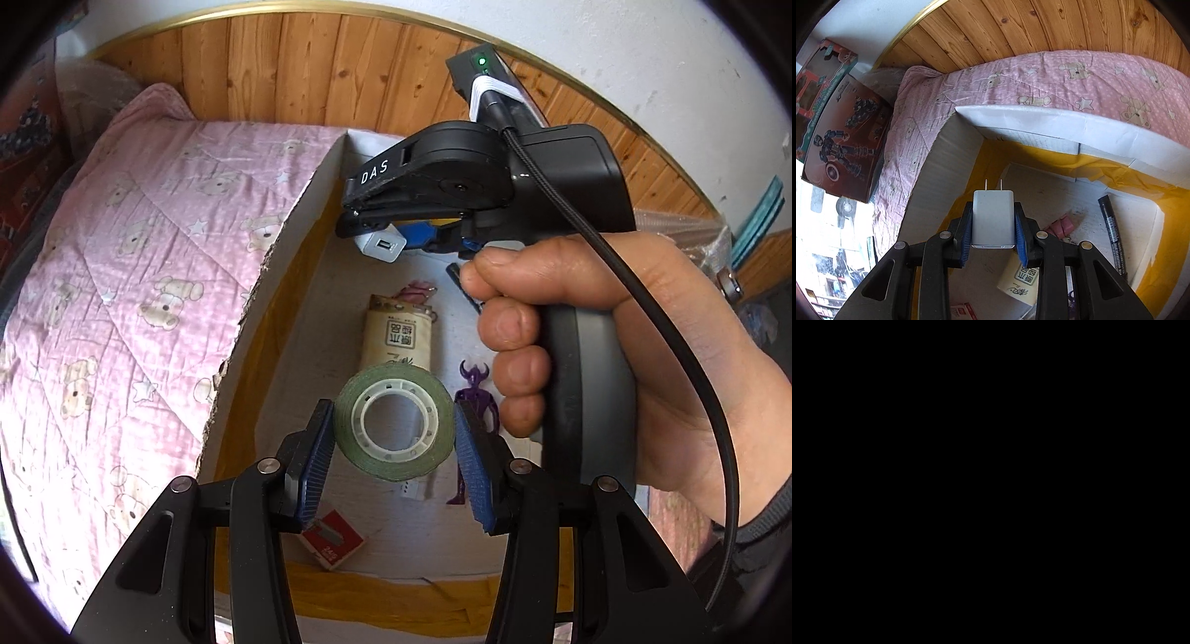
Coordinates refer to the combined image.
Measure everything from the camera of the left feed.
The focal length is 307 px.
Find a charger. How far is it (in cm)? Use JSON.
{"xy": [381, 246], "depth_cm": 20.2}
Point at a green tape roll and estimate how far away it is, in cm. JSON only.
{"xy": [396, 471], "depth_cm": 10.7}
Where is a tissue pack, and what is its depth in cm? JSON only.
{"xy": [399, 337], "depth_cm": 23.3}
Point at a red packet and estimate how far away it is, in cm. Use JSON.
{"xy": [332, 543], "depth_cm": 15.9}
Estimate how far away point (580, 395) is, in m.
0.089
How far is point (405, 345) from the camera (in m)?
0.232
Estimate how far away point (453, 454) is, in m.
0.222
